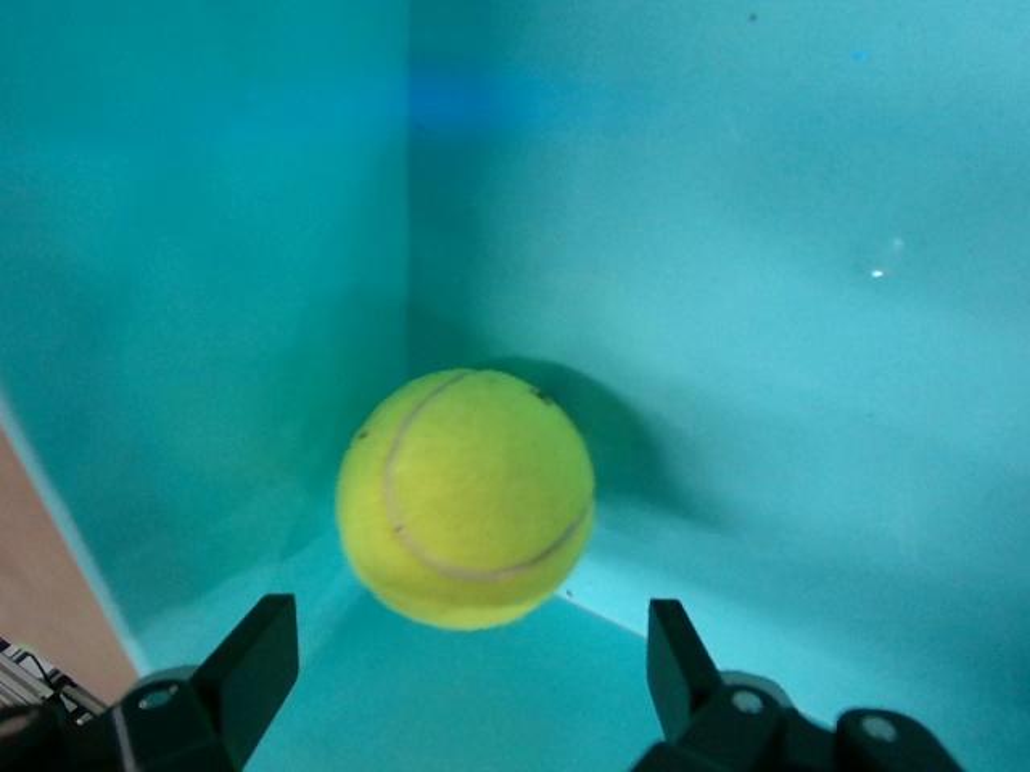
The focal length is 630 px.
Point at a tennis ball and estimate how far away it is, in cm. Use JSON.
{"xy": [464, 500], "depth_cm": 14.3}
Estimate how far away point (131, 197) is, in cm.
9.8
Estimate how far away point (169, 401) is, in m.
0.12
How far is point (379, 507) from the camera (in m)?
0.14
